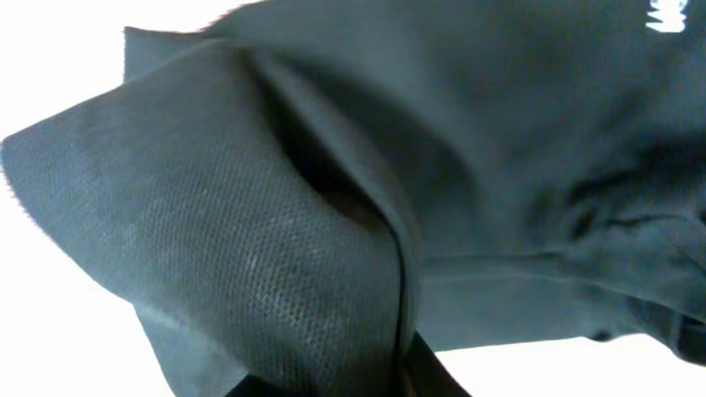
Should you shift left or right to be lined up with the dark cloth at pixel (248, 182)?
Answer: Left
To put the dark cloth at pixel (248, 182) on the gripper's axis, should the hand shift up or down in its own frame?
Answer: Up
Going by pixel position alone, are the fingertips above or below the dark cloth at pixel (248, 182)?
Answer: Below
